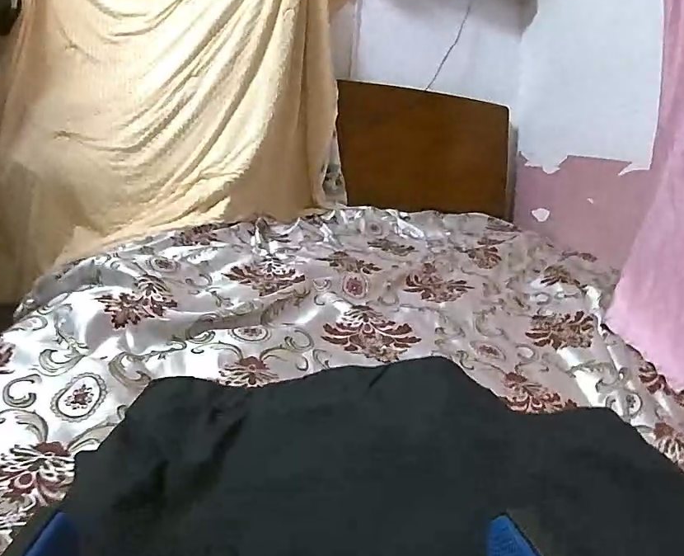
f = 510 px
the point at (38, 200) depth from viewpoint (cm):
115.5
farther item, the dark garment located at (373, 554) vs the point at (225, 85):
point at (225, 85)
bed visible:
YES
